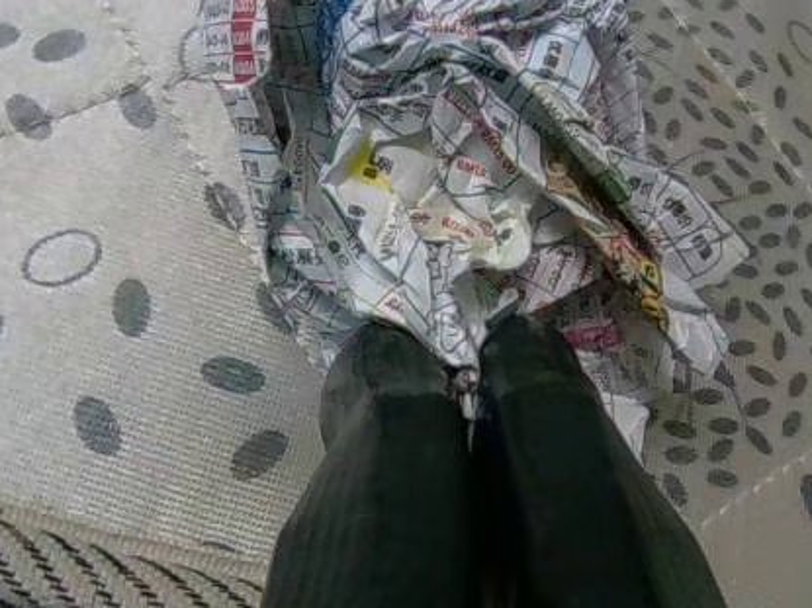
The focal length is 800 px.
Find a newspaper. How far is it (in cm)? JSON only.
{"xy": [415, 51], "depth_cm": 10.0}
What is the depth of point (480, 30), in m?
0.10
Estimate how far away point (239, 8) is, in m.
0.10
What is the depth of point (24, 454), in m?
0.10
